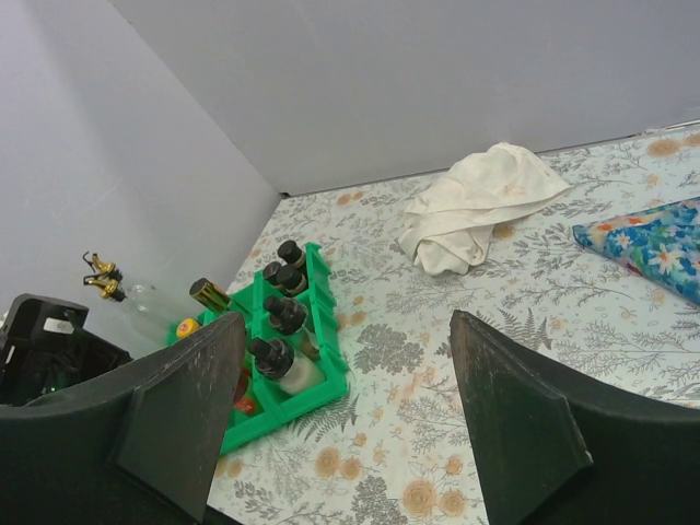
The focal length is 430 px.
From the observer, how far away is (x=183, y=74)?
3.184 feet

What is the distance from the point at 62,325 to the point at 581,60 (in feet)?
2.590

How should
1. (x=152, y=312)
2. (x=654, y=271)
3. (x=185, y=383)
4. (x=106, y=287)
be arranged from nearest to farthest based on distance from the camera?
(x=185, y=383) < (x=654, y=271) < (x=106, y=287) < (x=152, y=312)

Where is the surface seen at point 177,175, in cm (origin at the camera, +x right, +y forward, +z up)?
(-39.5, 97.8, 21.0)

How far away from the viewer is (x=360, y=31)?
0.737 m

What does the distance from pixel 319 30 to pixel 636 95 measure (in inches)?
20.92

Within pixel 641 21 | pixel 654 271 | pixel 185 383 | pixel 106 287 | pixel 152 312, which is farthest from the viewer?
pixel 152 312

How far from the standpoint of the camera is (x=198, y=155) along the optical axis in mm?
1022

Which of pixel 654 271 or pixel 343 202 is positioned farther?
pixel 343 202

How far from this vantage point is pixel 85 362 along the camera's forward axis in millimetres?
554

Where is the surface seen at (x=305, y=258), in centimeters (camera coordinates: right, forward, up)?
(-8.3, 80.0, 1.6)

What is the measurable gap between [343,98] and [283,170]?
0.311 metres

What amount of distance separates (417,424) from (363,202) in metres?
0.527

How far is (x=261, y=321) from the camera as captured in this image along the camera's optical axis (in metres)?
0.737

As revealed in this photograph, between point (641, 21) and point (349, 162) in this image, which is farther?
point (349, 162)

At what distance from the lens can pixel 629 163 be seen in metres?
0.649

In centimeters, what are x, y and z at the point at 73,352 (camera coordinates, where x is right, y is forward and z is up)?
(-33.4, 51.4, -10.3)

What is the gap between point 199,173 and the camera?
3.358 feet

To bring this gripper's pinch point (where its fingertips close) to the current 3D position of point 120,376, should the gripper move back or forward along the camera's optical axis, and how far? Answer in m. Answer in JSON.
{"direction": "back", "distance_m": 0.062}

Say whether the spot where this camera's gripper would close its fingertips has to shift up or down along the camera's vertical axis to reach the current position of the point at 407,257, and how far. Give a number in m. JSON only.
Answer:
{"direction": "up", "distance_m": 0.037}

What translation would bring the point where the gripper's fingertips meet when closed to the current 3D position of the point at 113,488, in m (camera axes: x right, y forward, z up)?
(-0.037, -0.081, -0.016)

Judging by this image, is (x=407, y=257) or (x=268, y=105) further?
(x=268, y=105)

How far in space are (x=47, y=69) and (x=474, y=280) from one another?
0.847 meters

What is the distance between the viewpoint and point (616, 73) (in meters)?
0.642

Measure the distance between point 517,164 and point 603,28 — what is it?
0.215 meters

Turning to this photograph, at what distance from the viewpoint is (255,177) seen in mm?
1154

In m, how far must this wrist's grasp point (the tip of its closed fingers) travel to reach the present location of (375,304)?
0.596
